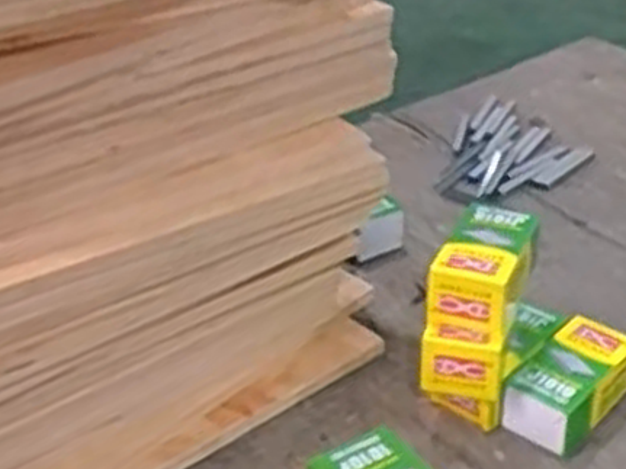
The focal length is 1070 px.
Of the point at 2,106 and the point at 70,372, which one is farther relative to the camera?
the point at 70,372

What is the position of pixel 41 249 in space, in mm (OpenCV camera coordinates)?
(-184, 10, 737)

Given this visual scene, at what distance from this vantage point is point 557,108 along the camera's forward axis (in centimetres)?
141.4

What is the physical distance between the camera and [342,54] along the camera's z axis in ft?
2.876

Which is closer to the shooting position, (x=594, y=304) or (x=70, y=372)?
(x=70, y=372)

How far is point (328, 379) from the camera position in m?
0.949

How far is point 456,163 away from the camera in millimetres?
1286

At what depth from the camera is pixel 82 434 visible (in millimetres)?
832

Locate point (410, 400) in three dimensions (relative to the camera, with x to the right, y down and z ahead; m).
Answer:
(0.087, 0.147, 0.947)

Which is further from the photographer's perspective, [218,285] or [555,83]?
[555,83]

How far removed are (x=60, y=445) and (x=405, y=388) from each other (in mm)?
304

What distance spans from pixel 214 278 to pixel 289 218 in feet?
0.249

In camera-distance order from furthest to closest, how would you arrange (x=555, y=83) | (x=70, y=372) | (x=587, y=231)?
(x=555, y=83) → (x=587, y=231) → (x=70, y=372)

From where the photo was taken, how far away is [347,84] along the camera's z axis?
0.894 metres

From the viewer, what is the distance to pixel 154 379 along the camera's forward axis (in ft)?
2.825

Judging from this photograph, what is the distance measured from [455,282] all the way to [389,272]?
269mm

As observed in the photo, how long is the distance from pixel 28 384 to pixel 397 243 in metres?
0.475

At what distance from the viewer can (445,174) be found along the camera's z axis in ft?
4.154

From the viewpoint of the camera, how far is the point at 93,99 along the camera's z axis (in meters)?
0.723

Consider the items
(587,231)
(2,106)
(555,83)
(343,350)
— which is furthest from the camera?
(555,83)

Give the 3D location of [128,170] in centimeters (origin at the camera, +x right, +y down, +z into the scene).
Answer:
(-13.2, -4.6, 77.8)

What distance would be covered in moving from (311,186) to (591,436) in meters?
0.314

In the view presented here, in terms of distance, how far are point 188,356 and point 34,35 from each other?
0.972 ft
